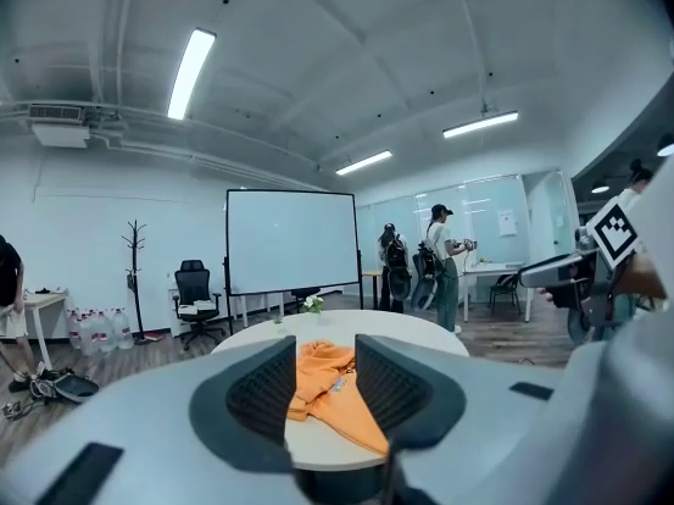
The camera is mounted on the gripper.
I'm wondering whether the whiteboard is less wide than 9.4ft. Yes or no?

Yes.

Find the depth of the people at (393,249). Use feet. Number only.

8.5

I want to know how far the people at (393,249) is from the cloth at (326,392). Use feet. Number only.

8.0

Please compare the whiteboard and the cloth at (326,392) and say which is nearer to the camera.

cloth

